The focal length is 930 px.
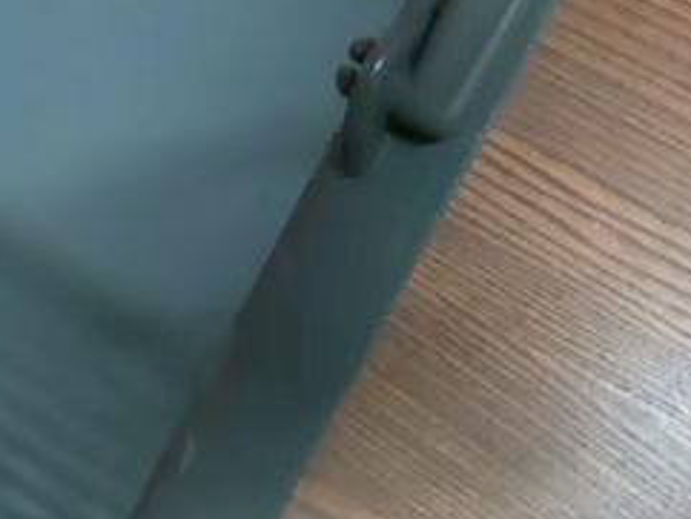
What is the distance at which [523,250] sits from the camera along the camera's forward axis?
0.381 metres

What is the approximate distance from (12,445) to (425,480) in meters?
0.171

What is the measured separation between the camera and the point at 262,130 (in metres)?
0.375

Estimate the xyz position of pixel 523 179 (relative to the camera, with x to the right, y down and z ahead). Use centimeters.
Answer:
(7.3, -3.3, 38.4)

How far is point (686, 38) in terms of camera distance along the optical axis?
0.376 m

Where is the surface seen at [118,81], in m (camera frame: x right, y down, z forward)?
(-0.094, -0.073, 0.387)

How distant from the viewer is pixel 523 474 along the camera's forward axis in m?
0.374

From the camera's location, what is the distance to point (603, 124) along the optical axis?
37.9 centimetres

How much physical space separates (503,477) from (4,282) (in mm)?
221

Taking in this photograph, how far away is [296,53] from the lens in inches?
14.76

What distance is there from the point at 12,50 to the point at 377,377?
0.207 m

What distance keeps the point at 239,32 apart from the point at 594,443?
0.218m

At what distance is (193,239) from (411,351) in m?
0.100

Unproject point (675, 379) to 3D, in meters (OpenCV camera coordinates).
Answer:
(0.130, 0.048, 0.366)

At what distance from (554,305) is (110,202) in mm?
186

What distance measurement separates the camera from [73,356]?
15.01 inches

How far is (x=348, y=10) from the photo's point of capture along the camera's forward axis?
0.373m

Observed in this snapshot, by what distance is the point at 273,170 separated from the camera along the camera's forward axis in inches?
14.66
